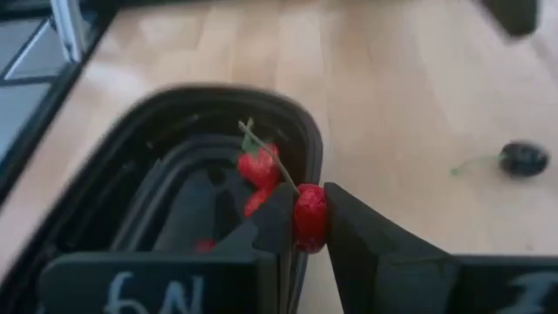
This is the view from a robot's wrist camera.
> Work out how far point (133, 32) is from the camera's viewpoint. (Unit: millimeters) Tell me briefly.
Looks like 374 millimetres.
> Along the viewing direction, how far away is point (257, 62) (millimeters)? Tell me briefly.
304 millimetres or so.
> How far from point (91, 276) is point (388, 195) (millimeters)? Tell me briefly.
Roughly 198 millimetres.
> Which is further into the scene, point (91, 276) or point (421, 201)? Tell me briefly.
The farther one is point (421, 201).
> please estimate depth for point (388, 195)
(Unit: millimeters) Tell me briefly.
That's 204 millimetres.
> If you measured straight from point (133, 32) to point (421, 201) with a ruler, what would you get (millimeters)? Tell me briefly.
I get 396 millimetres.
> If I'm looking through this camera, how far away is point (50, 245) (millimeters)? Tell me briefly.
161 millimetres or so.
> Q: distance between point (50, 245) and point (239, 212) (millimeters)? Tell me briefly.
My estimate is 113 millimetres.
